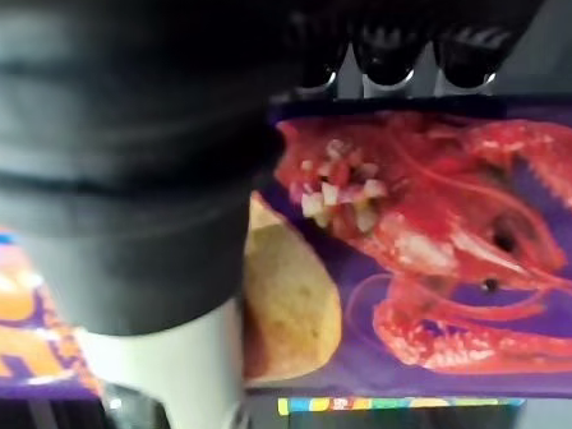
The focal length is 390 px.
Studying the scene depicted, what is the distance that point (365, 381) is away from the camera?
0.09 meters

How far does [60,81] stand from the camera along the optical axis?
1.68 inches

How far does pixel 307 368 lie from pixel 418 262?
0.04 metres

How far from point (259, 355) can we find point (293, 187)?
0.125ft

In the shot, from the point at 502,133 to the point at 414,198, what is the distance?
0.98 inches

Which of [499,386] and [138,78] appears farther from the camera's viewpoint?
[499,386]

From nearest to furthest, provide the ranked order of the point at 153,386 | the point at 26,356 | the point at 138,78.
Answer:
the point at 138,78
the point at 153,386
the point at 26,356

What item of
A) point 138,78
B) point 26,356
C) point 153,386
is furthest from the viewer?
point 26,356

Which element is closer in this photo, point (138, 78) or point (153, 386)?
point (138, 78)

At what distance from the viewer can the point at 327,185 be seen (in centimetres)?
8.1

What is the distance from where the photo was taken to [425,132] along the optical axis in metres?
0.09

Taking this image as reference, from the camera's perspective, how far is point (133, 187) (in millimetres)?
50

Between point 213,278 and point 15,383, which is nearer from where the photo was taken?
point 213,278

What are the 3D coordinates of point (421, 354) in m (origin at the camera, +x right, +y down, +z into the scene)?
(0.031, 0.032, 0.084)

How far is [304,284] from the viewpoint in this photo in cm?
8.4

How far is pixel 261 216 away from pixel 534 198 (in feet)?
0.19

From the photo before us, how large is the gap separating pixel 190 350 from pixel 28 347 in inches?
1.94

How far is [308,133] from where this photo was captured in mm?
87

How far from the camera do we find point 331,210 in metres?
0.08

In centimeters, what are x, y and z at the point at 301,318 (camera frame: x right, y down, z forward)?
(0.4, 2.3, 8.5)

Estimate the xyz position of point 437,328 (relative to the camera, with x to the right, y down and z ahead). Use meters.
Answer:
(0.034, 0.026, 0.083)

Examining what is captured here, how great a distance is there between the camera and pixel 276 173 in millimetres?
84

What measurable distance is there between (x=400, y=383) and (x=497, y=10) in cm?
8.2
